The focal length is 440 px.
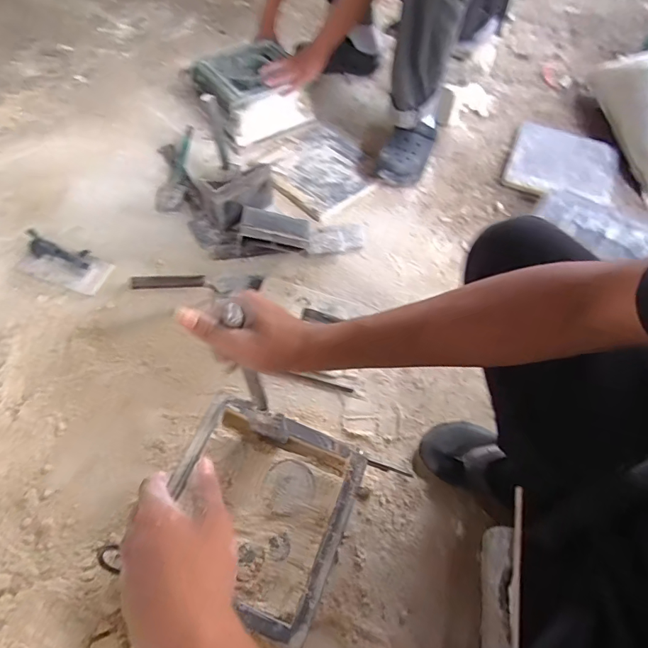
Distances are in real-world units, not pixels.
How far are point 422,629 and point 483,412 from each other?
0.34 metres

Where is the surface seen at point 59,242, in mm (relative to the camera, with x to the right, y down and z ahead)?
(-547, -170, 920)

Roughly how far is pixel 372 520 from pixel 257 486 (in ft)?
0.68

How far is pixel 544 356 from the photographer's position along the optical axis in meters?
0.38

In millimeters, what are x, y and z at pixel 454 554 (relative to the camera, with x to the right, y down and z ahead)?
(196, 345, 673)

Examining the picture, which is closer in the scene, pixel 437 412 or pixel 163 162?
pixel 437 412

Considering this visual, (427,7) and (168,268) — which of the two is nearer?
(427,7)

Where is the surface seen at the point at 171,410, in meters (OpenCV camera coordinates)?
(-0.265, 0.151, 0.779)

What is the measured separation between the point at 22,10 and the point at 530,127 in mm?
1621

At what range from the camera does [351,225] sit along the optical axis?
990 mm

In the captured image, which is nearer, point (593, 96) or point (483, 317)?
point (483, 317)

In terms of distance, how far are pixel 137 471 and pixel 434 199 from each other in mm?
846

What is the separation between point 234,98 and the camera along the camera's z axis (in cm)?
100.1

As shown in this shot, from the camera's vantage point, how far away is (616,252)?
895 millimetres

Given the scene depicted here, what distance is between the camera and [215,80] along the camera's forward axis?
1.03 m

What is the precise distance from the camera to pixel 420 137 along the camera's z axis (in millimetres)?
1019

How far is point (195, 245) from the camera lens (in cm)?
96.0

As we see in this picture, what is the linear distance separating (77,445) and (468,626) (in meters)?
0.66

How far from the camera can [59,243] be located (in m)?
0.92

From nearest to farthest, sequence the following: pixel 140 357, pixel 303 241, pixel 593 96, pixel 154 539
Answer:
pixel 154 539 → pixel 140 357 → pixel 303 241 → pixel 593 96

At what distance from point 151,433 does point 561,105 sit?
1359 mm

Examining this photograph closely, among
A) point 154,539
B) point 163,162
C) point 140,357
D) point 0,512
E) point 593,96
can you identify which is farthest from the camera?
point 593,96

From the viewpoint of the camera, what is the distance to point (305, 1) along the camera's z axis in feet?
4.89
